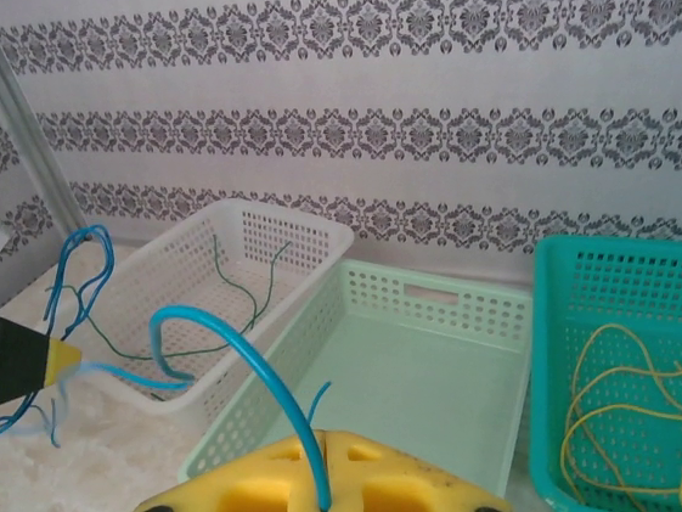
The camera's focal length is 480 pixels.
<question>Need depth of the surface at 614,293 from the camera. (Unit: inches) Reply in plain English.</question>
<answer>The depth of the surface at 614,293 is 22.8 inches.</answer>
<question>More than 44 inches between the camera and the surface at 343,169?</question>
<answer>no</answer>
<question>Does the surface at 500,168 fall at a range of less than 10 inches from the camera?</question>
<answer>no</answer>
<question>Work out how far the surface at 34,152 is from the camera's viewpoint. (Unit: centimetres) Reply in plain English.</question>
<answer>From the lens, the surface at 34,152 is about 84.5 centimetres away.</answer>
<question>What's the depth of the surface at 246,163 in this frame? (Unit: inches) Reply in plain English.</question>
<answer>In camera coordinates, the surface at 246,163 has a depth of 29.2 inches.</answer>
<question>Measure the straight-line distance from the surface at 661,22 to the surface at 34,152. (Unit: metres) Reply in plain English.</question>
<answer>The vector from the surface at 661,22 to the surface at 34,152 has a length of 0.941 metres.</answer>
